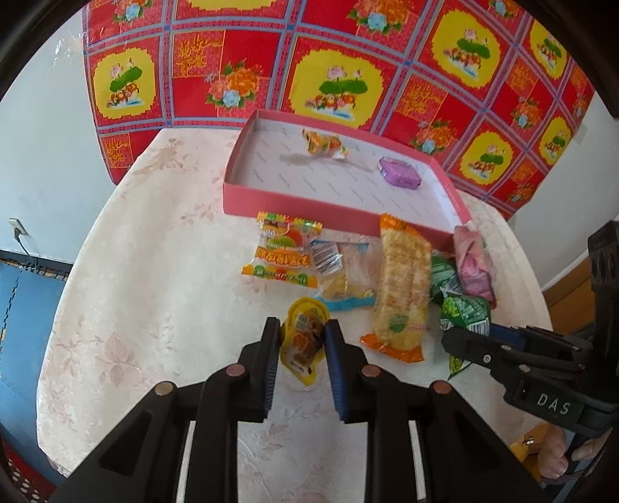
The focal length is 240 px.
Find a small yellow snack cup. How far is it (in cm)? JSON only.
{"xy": [301, 350], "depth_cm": 10.8}
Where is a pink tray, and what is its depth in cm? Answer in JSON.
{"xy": [271, 171], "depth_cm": 23.3}
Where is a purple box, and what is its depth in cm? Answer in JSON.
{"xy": [396, 171], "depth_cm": 26.6}
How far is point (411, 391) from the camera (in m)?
0.068
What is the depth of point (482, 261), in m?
0.147
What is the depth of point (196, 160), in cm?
22.4
